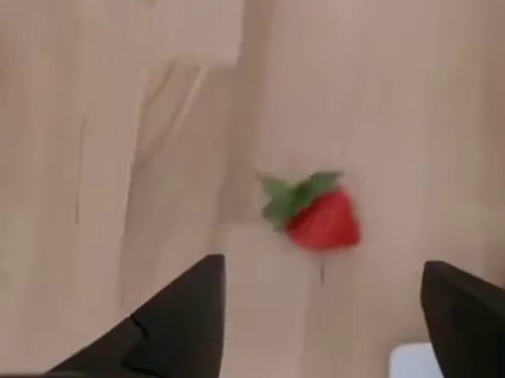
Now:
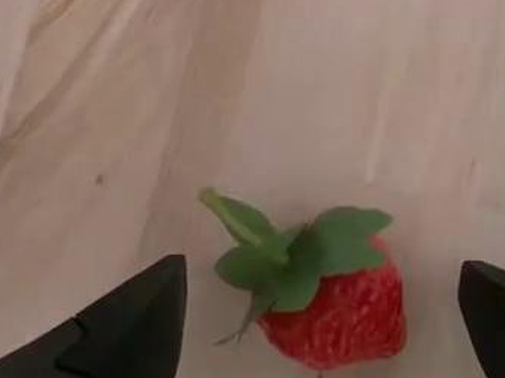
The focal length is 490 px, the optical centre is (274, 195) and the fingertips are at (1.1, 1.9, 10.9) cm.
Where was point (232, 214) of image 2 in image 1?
[270, 181]
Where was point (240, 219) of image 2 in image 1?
[270, 186]
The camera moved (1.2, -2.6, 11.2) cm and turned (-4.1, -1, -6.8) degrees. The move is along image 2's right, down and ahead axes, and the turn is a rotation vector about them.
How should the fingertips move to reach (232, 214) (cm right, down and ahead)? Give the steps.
Same point in image 1: (270, 181)
Lens distortion: small
Without the rotation = (270, 181) rotated by (4.1, 1, 6.8) degrees = (282, 146)
Parallax in y = 146 − 214 = -68 px
Pixels from centre = 146 − 195 = -49 px
Depth = (focal length × move down − pixels from centre × move ahead) ÷ parallax = (490 × (-2.6) − (-49) × 11.2) ÷ (-68) = (-1274 − (-548.8)) ÷ (-68) = -725.2 ÷ (-68) = 10.7 cm
Right of the camera = (x − centre x) × depth ÷ focal length = (232 − 274) × 10.7 ÷ 490 = -0.9 cm
Down from the camera = (y − centre y) × depth ÷ focal length = (214 − 195) × 10.7 ÷ 490 = 0.4 cm
Offset = (right, down, depth) − fingertips = (-0.9, 0.4, 10.7) − (1.1, 1.9, 10.9) = (-2.0, -1.5, -0.2) cm
Would closing now pinch that exact spot? maybe
